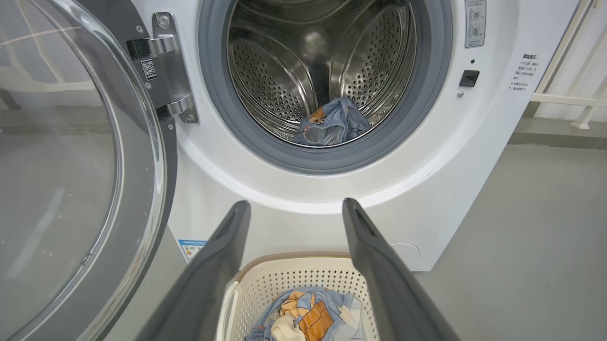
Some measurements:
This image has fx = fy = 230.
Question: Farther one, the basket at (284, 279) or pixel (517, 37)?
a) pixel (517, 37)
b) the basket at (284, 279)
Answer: b

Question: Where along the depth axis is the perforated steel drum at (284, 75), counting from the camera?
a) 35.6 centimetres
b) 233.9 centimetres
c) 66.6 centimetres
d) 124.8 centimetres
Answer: c

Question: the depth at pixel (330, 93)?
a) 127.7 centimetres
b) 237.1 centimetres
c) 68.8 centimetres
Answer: c

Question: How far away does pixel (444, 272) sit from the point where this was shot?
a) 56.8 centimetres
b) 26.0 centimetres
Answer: a

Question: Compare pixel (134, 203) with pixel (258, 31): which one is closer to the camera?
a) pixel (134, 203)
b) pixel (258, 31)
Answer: a

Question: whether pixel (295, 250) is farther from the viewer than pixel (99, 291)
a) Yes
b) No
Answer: a

